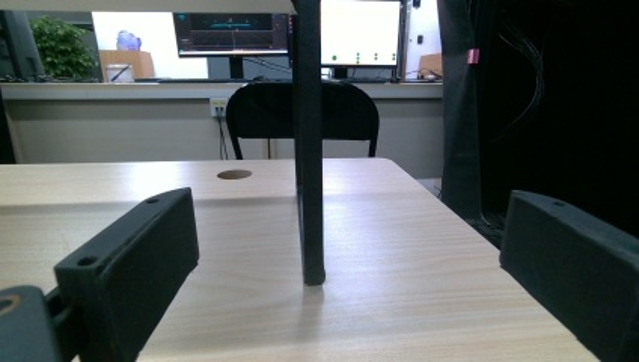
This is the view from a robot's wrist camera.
The spot at x=446, y=24 lies at roughly 1.24 m from the camera.
The spot at x=303, y=183 is at a depth of 0.20 m.
The z-distance from the camera to the spot at x=177, y=18 is 1.69 m.
The spot at x=56, y=50 lies at roughly 3.67 m from the camera.
The direct distance between the spot at x=498, y=175 and the spot at x=232, y=85 works out to 1.21 m.
The camera depth at the spot at x=232, y=85 is 1.50 m.
